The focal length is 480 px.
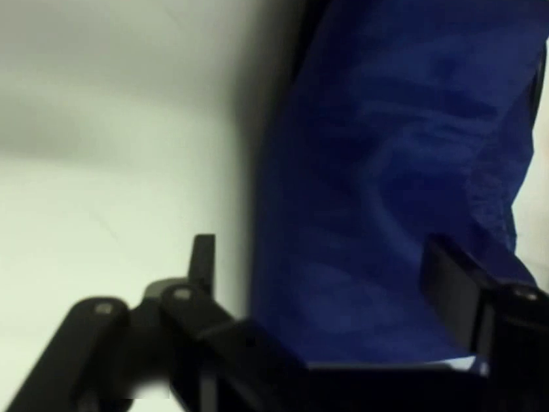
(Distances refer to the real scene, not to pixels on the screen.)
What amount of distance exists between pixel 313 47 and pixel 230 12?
46mm

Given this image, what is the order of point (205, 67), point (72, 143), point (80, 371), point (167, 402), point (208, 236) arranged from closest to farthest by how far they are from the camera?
point (80, 371) → point (208, 236) → point (72, 143) → point (205, 67) → point (167, 402)

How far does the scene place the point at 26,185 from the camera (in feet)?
0.632

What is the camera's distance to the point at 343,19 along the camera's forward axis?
0.714 feet

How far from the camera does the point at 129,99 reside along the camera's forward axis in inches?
8.34

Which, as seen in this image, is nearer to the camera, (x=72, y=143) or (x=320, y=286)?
(x=72, y=143)

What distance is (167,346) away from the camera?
0.375 feet

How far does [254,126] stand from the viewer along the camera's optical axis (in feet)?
0.856

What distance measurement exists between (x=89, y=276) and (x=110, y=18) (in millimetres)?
118

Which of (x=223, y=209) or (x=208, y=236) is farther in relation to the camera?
(x=223, y=209)

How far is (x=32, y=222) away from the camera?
198mm

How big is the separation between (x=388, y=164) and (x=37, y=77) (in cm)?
16.4

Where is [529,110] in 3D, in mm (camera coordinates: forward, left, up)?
(377, -188, 71)

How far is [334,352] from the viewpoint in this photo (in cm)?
25.6

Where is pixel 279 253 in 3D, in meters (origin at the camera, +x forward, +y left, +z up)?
(0.248, -0.002, -0.025)

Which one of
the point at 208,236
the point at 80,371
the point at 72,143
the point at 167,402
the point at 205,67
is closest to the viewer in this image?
the point at 80,371

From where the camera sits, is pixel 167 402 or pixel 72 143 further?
pixel 167 402

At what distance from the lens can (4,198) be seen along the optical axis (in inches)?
7.42

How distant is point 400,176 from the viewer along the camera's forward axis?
0.248 m

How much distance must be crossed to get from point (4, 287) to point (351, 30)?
19.0cm

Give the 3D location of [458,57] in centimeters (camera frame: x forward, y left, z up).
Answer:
(24.6, -9.0, 7.4)

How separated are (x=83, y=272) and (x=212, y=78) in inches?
4.47

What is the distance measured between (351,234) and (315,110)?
0.209 feet
